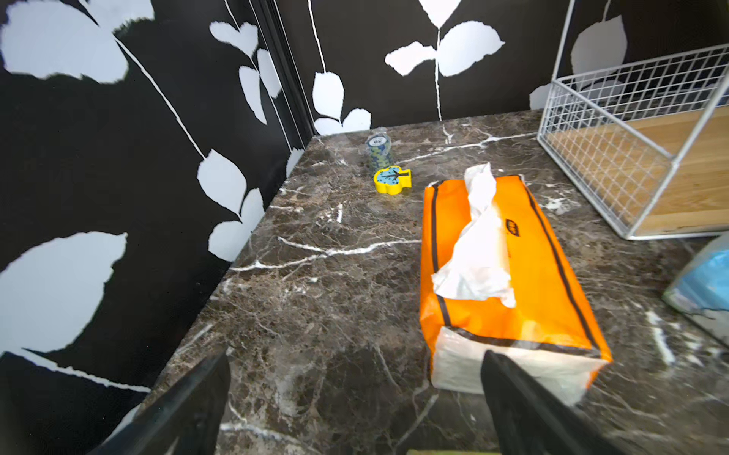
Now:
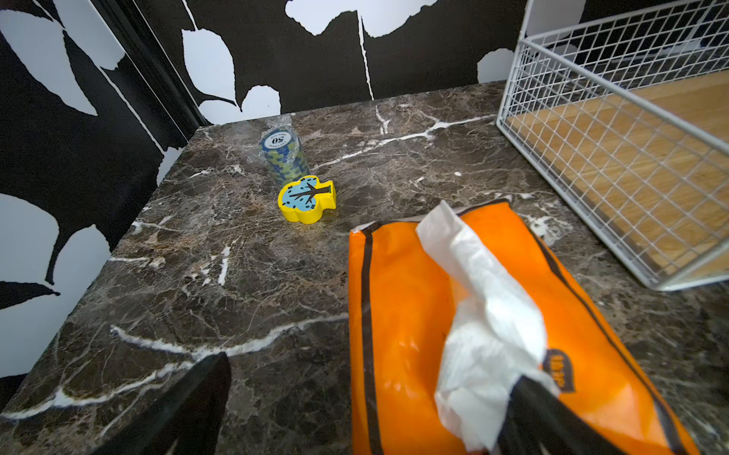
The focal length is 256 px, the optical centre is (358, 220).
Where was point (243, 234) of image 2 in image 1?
[350, 198]
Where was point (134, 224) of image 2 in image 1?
[281, 190]
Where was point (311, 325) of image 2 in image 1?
[395, 244]
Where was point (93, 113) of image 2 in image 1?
[265, 123]
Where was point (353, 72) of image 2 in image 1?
[428, 101]
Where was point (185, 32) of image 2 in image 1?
[317, 74]
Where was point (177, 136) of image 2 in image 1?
[298, 141]
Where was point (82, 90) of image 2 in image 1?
[262, 109]
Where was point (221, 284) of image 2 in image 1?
[339, 222]
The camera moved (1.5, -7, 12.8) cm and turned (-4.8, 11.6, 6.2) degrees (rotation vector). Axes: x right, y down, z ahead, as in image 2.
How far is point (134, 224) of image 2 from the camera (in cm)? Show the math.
In image 1: (281, 190)
Lens distortion: small
With the camera's turn undone = (281, 190) rotated by (4.8, -11.6, -6.2) degrees = (214, 177)
Parallax in x = 214 - 134 = 80 px
Pixels from centre = 214 - 358 = -144 px
Depth = (focal length × move right - pixels from centre × move ahead) / parallax = (256 × 1.5 - (-144) × 12.8) / 80 = (384 - (-1843.2)) / 80 = 2227.2 / 80 = 27.8 cm
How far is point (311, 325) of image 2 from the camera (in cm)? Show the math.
In image 1: (395, 244)
Lens distortion: small
With the camera's turn undone = (395, 244) rotated by (4.8, -11.6, -6.2) degrees = (344, 221)
Parallax in y = 221 - 325 = -104 px
Pixels from centre = 221 - 220 = 1 px
Depth = (focal length × move down - pixels from centre × move ahead) / parallax = (256 × (-7) - 1 × 12.8) / (-104) = (-1792 - 12.8) / (-104) = -1804.8 / (-104) = 17.4 cm
